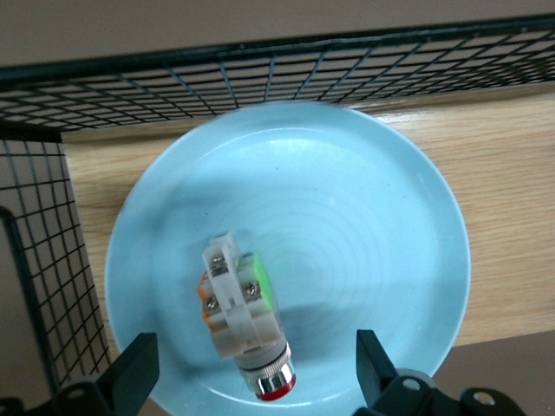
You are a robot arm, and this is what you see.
Question: to point at the red button at pixel <246, 316> how must the gripper move in left right and up down
Give it in metres.
Answer: left by 0.005 / up by 0.015

Question: Looking at this wrist-camera photo, should the end effector go up or down to be pointed right at the plate at pixel <364, 217>?
Answer: up

Question: By how much should the gripper move forward to bring its tips level with the plate at pixel <364, 217>? Give it in metres. Number only.
Answer: 0.027

Question: What direction, left or right, puts the gripper in line with the plate at pixel <364, 217>?
Answer: right

